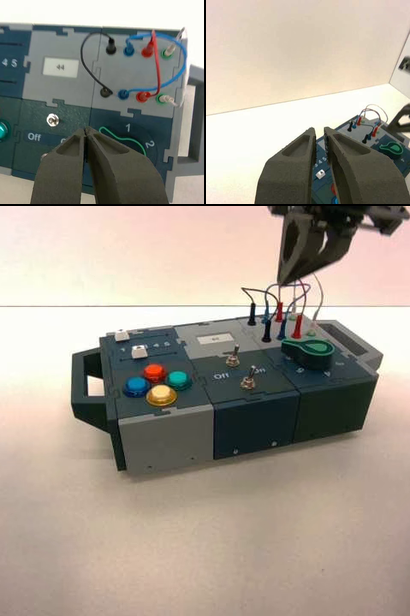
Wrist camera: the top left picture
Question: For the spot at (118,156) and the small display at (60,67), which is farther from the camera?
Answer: That would be the small display at (60,67).

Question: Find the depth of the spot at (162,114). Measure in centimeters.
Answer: About 23.2 cm.

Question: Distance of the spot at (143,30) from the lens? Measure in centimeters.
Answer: Close to 24.0 cm.

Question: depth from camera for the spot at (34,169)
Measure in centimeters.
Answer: Approximately 23.4 cm.

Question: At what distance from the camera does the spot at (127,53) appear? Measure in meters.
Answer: 0.236 m.

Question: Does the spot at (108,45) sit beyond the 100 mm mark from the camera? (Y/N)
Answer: Y

